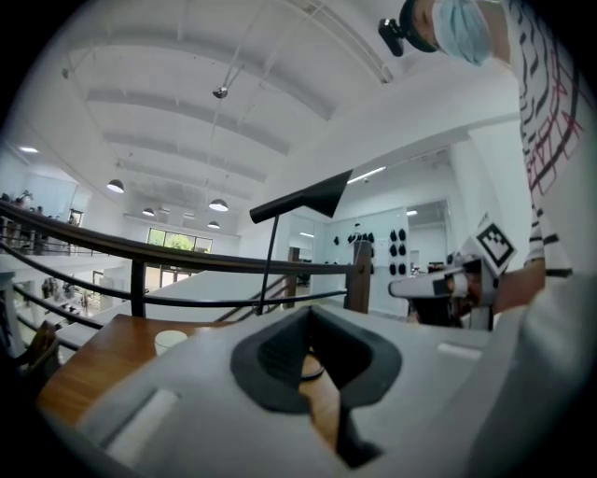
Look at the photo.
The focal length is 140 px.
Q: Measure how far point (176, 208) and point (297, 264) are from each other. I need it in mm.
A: My estimate is 6622mm.
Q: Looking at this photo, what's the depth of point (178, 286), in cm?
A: I'd say 146.1cm.
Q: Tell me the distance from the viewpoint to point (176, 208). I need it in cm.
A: 462.7cm.
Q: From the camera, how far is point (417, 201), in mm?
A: I'd say 2666mm.
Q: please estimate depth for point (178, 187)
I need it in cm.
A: Approximately 412.3cm.
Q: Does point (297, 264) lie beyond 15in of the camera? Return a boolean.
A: True
